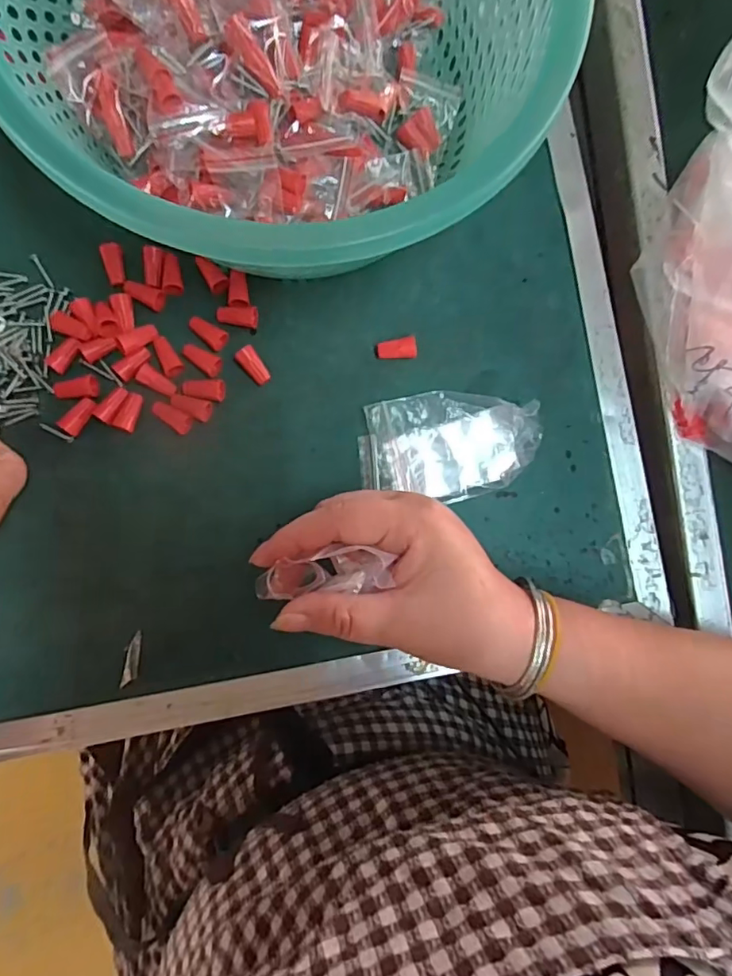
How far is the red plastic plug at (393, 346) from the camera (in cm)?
32.6
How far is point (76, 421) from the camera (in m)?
0.304
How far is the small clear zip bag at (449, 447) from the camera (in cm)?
32.1
